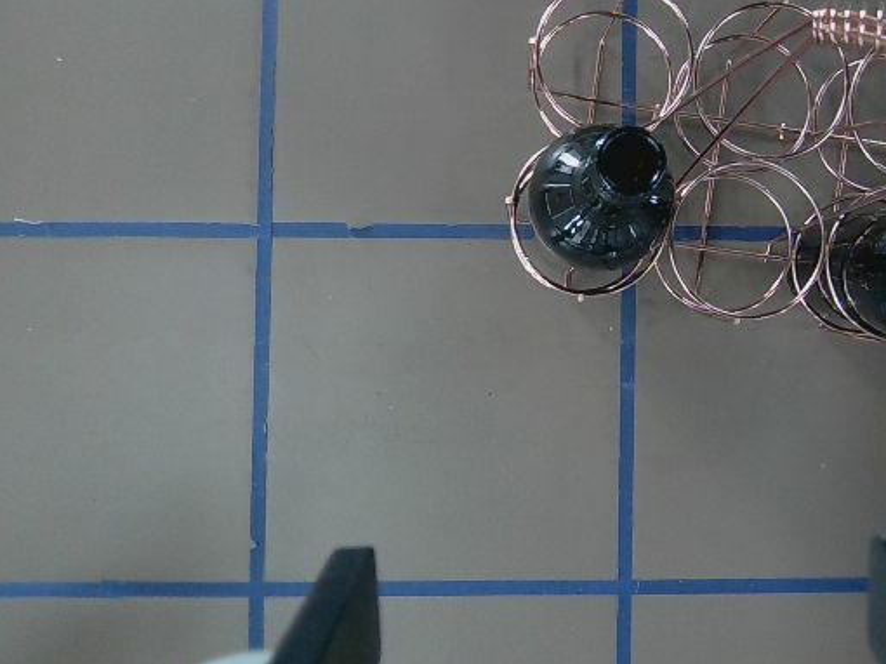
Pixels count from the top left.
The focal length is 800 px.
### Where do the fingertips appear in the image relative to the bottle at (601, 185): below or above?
below

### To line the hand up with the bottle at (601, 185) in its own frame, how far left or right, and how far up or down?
0.4 centimeters to the right and 7.4 centimeters up

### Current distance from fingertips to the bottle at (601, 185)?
15.8 centimeters

